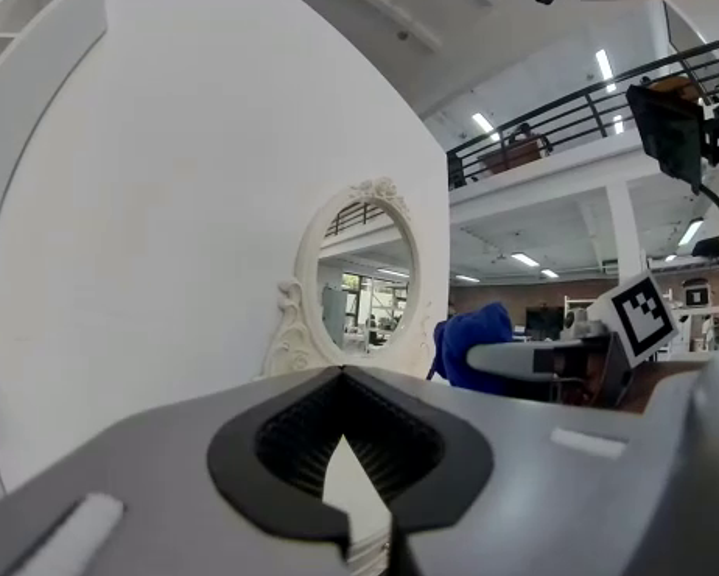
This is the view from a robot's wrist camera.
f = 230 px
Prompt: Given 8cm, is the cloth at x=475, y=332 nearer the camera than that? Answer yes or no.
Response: No

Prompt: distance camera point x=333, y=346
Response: 72.2cm.

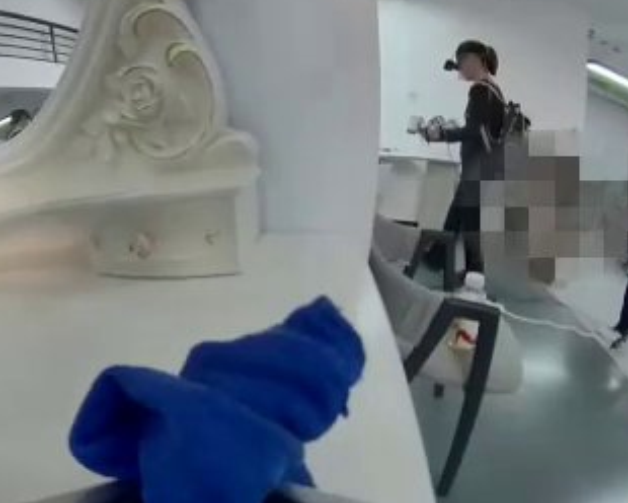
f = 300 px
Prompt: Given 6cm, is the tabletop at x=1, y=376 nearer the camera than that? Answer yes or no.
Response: No

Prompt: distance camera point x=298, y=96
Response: 36.9cm.

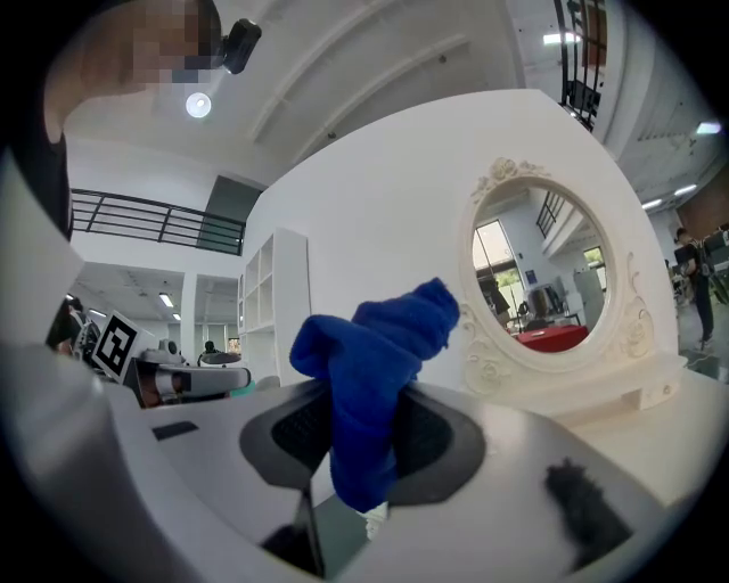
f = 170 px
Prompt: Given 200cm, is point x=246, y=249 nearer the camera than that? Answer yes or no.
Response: No

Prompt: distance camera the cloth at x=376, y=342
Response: 8.4cm.

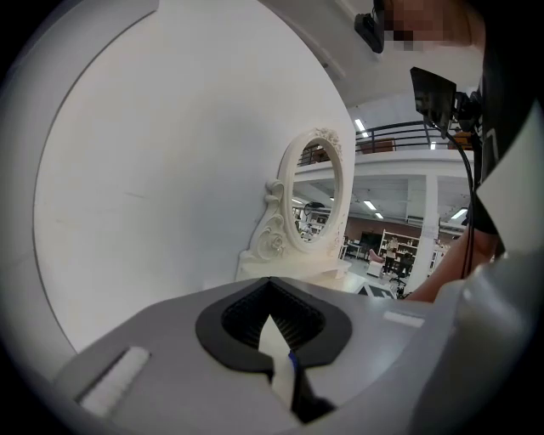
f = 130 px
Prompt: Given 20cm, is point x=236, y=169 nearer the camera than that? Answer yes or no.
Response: No

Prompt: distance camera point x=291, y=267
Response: 53.7cm.

